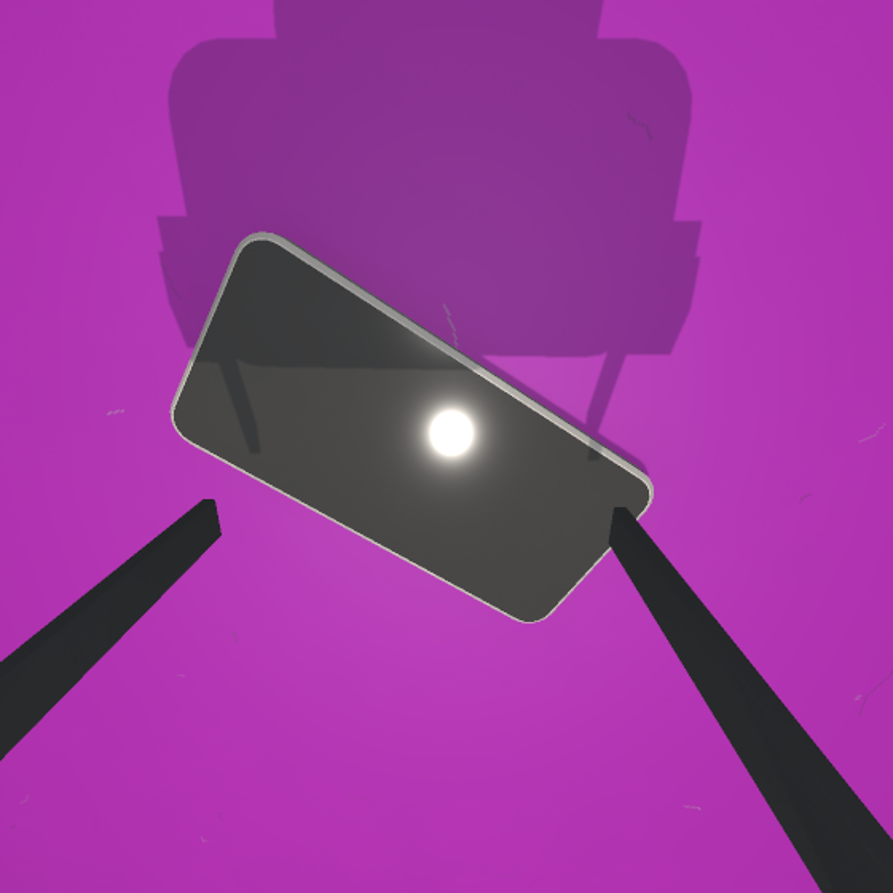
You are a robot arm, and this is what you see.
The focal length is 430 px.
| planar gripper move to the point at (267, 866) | 3 inches left / 9 inches down |
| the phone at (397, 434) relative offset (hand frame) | 0 inches left / 1 inch up / 1 inch forward |
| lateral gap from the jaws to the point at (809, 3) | 4 inches right |
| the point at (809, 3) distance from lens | 4 inches |
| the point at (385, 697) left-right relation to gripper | left |
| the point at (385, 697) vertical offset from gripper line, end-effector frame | 4 inches down |
